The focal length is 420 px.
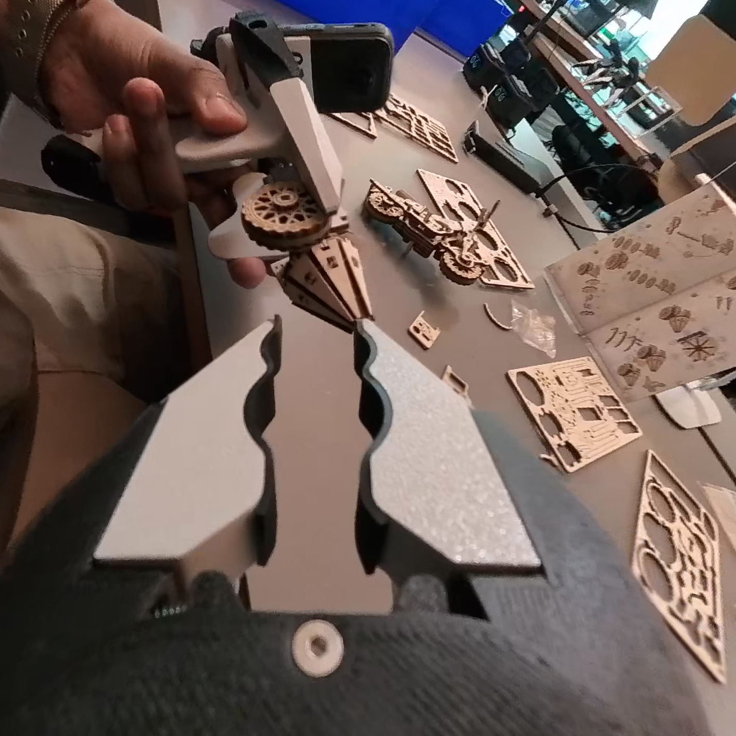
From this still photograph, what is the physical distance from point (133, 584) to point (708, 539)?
0.508 m

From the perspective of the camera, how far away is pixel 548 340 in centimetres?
43.9

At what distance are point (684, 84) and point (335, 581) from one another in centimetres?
231.6

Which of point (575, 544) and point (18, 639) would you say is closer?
point (18, 639)

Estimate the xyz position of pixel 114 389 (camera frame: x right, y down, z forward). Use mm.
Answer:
(-164, 13, 250)

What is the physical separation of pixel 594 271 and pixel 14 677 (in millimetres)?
553

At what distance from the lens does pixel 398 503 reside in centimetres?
7.3

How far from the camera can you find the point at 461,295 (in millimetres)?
399

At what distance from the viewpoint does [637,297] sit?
482mm

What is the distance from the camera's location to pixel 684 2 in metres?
4.677

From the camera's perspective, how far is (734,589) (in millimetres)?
407

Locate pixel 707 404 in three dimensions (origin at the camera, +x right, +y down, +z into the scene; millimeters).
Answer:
(438, 47, 612)

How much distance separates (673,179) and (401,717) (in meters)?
0.631

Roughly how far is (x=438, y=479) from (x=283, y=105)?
0.152 m

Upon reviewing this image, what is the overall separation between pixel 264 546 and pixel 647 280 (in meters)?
0.523

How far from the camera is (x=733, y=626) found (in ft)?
1.231

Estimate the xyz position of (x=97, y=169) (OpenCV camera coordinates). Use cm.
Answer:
(-13.5, -9.8, 19.1)

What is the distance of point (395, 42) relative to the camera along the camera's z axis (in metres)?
0.607

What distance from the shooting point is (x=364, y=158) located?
0.427 m
